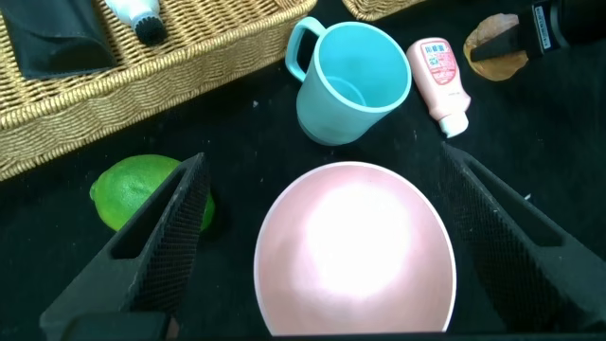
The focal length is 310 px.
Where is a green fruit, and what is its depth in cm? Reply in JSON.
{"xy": [129, 181], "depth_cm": 20.5}
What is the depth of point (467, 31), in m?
0.409
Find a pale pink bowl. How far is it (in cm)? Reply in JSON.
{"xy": [356, 275], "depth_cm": 27.3}
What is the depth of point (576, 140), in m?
0.393
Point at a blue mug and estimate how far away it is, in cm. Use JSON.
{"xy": [356, 80], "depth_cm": 29.8}
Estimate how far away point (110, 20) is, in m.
0.284
